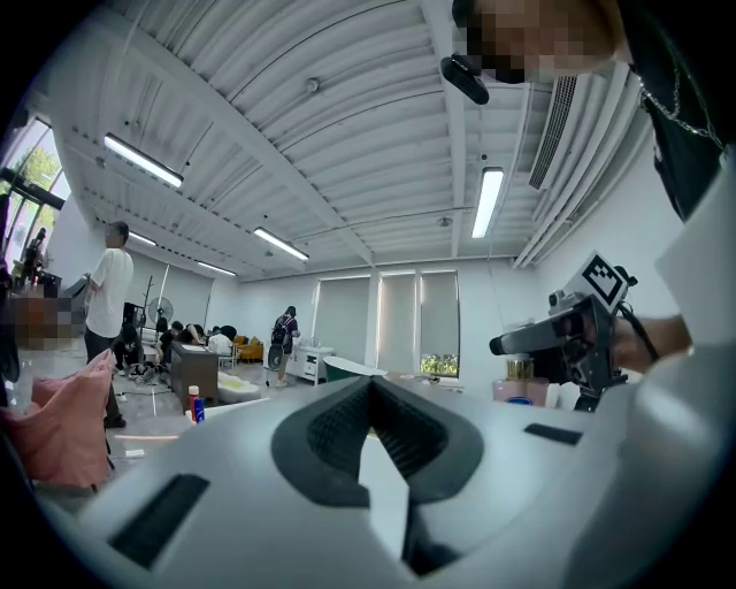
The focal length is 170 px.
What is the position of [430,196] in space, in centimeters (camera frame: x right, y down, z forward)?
(77.0, -123.4, 191.9)

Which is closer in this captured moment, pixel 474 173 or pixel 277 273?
pixel 474 173

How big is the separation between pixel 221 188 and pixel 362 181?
1946mm

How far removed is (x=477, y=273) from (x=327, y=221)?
2895mm

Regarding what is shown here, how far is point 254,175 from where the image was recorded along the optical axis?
63.84 inches

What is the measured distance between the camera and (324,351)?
3.537m

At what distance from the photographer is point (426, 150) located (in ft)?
4.345

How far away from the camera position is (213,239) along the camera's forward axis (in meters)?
2.998

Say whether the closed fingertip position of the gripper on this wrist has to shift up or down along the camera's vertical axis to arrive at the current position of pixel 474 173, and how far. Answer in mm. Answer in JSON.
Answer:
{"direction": "up", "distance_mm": 1364}

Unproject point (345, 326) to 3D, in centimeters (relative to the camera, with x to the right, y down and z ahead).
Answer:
(-53.0, 71.0, 392.1)

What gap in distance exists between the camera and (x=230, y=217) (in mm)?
2378

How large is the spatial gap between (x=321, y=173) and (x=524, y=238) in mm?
3334

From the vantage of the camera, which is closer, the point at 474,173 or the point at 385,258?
the point at 474,173

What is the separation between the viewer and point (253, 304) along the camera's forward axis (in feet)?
16.337

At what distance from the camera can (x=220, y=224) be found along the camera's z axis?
97.39 inches

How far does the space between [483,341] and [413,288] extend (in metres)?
1.715

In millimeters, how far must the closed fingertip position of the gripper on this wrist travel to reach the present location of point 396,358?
3533

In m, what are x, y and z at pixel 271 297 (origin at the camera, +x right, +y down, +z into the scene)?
(-2.945, 0.065, 4.891)

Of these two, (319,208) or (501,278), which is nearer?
(319,208)

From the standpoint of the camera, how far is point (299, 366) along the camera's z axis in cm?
347.4

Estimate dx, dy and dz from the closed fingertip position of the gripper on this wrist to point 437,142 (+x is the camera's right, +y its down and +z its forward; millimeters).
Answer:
(620, -1454, 1106)

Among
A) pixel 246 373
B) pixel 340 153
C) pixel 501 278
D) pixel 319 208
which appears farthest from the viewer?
pixel 246 373

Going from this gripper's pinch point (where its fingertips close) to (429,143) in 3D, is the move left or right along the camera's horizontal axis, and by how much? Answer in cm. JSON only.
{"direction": "right", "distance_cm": 55.1}

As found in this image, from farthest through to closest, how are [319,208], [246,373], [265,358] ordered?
[265,358] > [246,373] > [319,208]

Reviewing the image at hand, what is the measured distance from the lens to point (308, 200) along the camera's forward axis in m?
1.882

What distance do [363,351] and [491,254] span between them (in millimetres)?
3151

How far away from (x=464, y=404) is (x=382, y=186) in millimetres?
2248
